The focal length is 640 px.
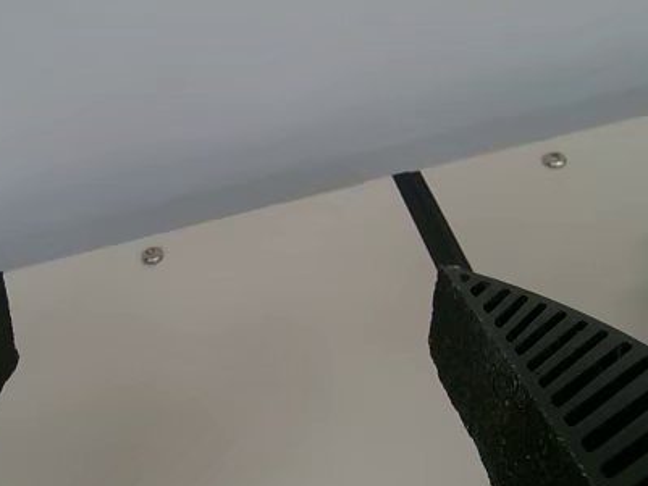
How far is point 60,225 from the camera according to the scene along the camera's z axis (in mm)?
428

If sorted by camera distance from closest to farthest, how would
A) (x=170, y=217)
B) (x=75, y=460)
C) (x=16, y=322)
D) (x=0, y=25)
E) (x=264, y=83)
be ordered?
1. (x=75, y=460)
2. (x=0, y=25)
3. (x=16, y=322)
4. (x=264, y=83)
5. (x=170, y=217)

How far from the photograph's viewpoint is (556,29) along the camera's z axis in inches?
17.04

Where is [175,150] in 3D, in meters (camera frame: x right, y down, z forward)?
(-0.098, -0.060, 0.416)

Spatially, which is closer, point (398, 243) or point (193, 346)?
point (193, 346)

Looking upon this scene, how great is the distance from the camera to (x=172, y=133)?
40.7cm

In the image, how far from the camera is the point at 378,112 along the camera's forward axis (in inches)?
17.33

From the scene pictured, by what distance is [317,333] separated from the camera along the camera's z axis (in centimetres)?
33.9

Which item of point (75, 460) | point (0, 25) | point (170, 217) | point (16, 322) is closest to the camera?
point (75, 460)

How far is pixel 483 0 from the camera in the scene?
0.41 metres

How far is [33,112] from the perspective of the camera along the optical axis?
0.37 meters

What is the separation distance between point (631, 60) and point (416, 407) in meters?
0.30

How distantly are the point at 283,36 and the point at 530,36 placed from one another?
0.534 feet

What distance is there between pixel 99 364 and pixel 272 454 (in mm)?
114

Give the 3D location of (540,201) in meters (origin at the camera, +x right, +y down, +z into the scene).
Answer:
(0.126, -0.024, 0.388)

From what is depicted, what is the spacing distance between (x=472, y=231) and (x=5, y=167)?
291 mm

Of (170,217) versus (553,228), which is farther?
(170,217)

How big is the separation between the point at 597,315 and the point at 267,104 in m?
0.23

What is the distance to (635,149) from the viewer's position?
16.14 inches

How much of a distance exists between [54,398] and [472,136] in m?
0.34

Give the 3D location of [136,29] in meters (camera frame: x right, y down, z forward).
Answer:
(-0.106, -0.120, 0.359)

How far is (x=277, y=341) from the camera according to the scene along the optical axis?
337 mm

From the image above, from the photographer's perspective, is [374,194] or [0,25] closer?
[0,25]
